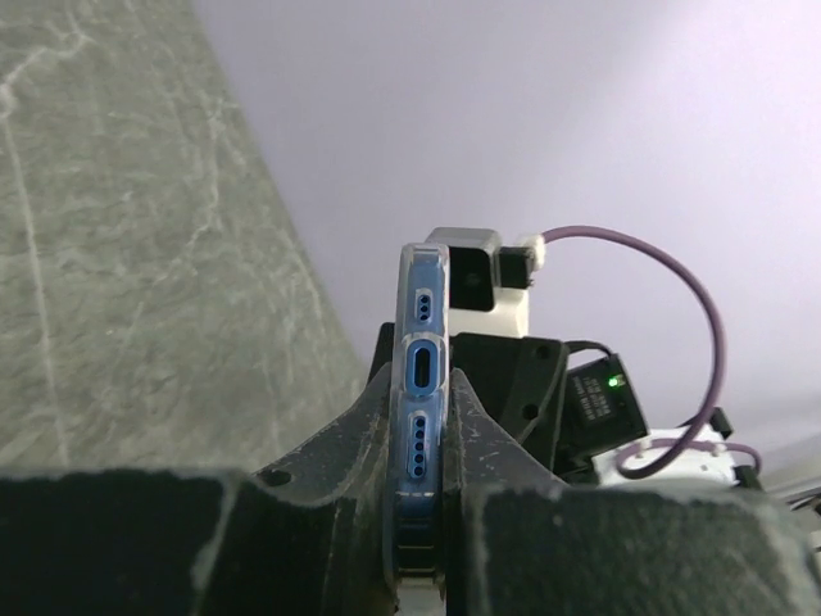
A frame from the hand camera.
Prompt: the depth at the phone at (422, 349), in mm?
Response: About 109 mm

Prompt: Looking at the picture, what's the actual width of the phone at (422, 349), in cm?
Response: About 1 cm

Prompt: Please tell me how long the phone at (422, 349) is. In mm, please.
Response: About 66 mm

